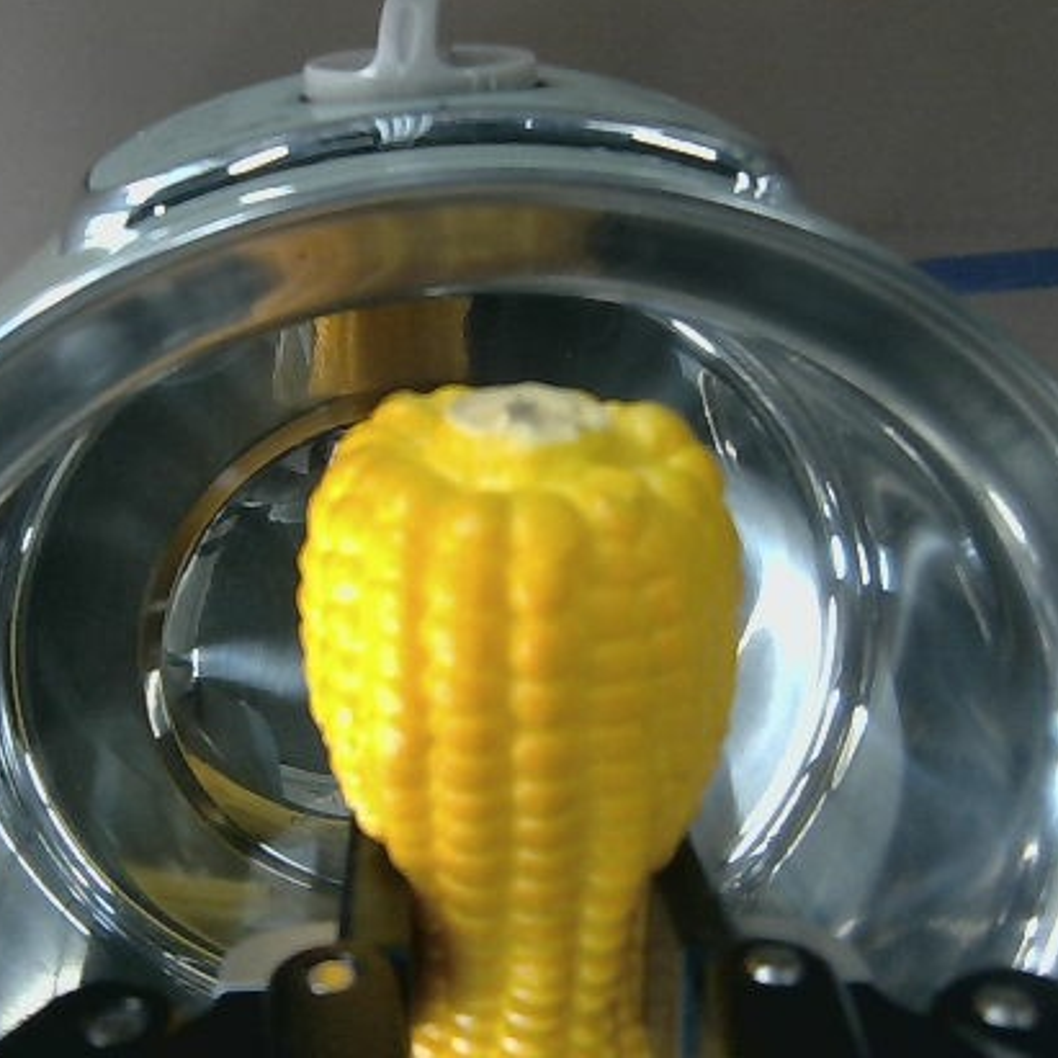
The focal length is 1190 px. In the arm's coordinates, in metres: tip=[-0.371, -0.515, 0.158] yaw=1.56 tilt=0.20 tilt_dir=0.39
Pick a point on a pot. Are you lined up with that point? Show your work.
Pot: pixel (11, 768)
Where the gripper would land: (513, 871)
Gap right in the picture ≈ -0.092 m
Gap up in the picture ≈ -0.033 m (measured parallel to the ground, though from here the point appears above the landing spot)
Picture right, in the arm's axes = (cos(yaw), sin(yaw)) = (cos(1.56), sin(1.56)) = (0.011, 1.000)
Picture up, in the arm's axes = (-sin(yaw), cos(yaw)) = (-1.000, 0.011)
Move = gap right · picture right + gap up · picture up = -0.092 · (0.011, 1.000) + (-0.033) · (-1.000, 0.011) = (0.032, -0.092) m
Target = tip + move = (-0.371, -0.515) + (0.032, -0.092) = (-0.339, -0.607) m
Length of the move = √(0.032² + (-0.092)²) = 0.097 m
Lined up (within 0.02 m)? 0.097 ≥ 0.02, so no
